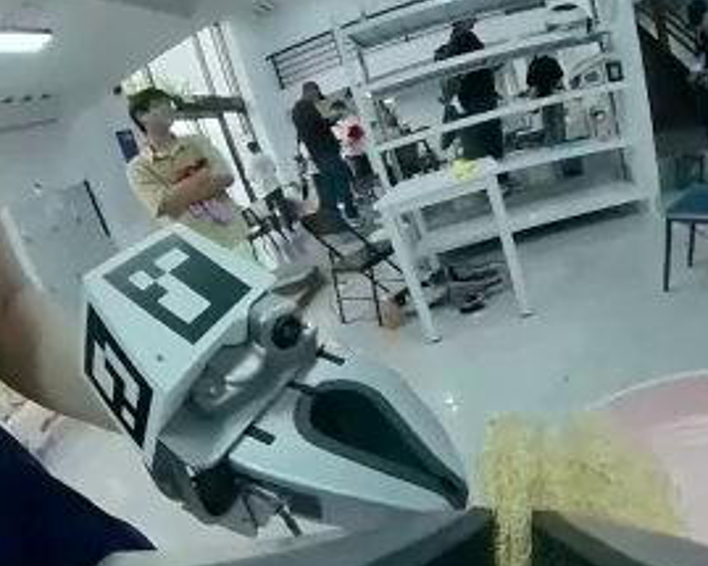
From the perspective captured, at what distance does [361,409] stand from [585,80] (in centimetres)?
316.0

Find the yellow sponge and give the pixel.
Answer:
(561, 475)

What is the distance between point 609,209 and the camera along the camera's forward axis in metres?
2.77

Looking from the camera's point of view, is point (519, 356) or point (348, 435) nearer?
point (348, 435)

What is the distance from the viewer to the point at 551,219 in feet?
8.93

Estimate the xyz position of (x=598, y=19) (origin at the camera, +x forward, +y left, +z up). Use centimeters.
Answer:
(240.8, -169.8, 214.7)

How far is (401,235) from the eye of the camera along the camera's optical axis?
1.91 meters

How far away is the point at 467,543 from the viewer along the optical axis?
0.09m

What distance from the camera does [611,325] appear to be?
1481mm

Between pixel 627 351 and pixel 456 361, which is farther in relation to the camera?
pixel 456 361

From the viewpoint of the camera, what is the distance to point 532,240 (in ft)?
9.08

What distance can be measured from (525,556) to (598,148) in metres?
3.10

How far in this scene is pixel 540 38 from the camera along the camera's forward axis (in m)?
2.32

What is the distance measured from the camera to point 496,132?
9.298ft

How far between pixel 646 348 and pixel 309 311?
8.646 feet

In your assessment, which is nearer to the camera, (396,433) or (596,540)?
(596,540)

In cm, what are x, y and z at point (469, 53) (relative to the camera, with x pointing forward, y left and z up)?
(249.3, -68.4, 159.3)

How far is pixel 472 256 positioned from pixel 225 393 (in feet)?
9.64
